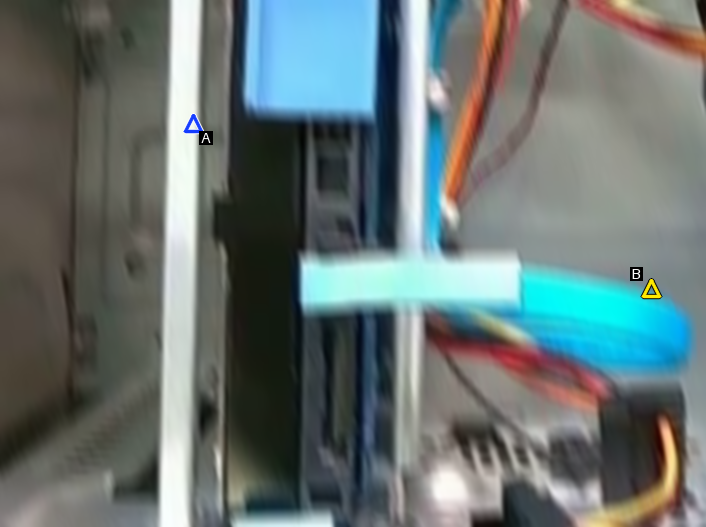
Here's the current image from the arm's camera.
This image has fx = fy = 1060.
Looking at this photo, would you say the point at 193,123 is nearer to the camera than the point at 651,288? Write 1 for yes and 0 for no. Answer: 1
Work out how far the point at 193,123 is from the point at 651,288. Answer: around 196 millimetres
